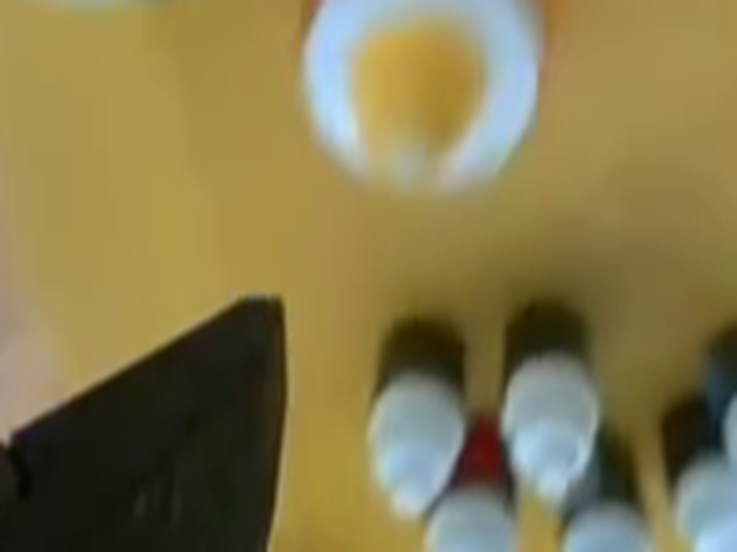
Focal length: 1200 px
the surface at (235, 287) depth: 25 cm
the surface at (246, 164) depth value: 24 cm
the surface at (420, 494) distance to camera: 22 cm
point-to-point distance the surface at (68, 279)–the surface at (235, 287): 4 cm
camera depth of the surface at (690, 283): 25 cm
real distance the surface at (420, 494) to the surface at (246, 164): 7 cm
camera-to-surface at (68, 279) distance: 26 cm
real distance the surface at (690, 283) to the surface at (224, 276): 10 cm
